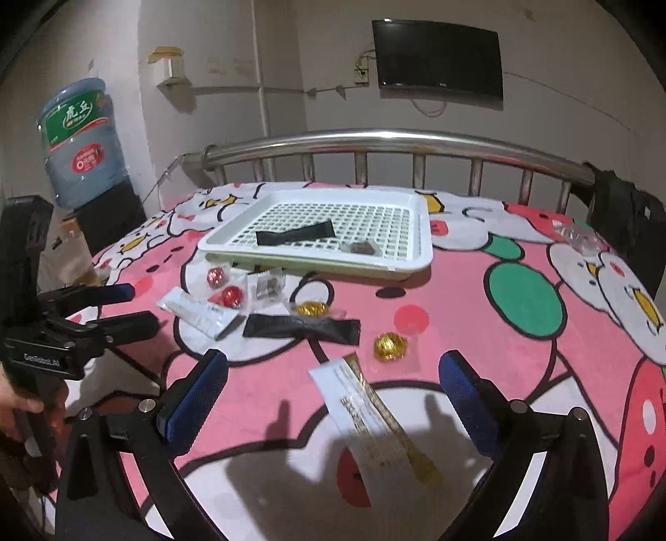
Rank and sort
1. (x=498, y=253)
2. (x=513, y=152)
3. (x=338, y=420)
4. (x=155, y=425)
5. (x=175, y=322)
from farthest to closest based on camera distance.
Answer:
(x=513, y=152)
(x=498, y=253)
(x=175, y=322)
(x=338, y=420)
(x=155, y=425)

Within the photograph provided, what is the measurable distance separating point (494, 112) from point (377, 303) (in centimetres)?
158.5

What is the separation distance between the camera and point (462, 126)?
1.188 meters

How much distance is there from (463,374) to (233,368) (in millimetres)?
188

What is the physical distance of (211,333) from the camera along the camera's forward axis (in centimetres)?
22.8

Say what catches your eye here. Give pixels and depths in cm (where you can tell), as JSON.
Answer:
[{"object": "water jug", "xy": [78, 142]}, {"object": "white slotted tray", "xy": [421, 262], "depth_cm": 25.5}, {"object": "black sachet", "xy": [301, 326], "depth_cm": 22.4}]

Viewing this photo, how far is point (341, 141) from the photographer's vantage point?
0.534 meters

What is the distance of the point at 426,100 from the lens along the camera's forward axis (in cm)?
116.8

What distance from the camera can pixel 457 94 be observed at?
107.7cm

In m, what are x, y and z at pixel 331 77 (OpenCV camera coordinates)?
(0.009, -1.239, 1.221)

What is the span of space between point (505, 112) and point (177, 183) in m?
1.713

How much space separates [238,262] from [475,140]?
21.58 inches

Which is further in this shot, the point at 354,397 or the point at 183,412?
the point at 354,397

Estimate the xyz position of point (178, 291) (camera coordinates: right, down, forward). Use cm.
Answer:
(-19.8, 1.7, 29.3)

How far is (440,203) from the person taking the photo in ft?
1.577

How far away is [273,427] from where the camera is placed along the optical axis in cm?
16.1

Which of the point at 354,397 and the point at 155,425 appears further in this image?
the point at 354,397

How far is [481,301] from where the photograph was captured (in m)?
0.248
